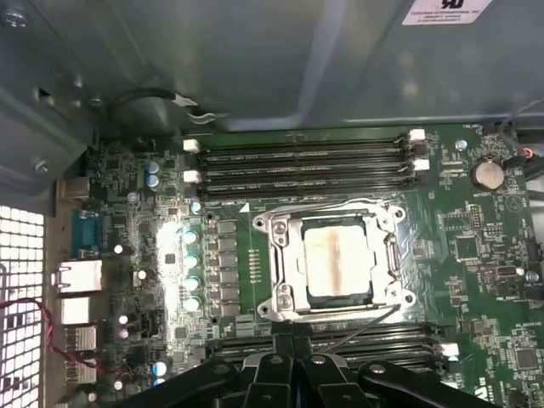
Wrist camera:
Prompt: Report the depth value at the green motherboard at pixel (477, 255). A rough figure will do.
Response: 9in

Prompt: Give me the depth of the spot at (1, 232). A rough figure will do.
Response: 6in

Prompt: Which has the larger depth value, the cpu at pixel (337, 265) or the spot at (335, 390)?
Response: the cpu at pixel (337, 265)

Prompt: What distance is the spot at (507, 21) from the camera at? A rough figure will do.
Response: 6in

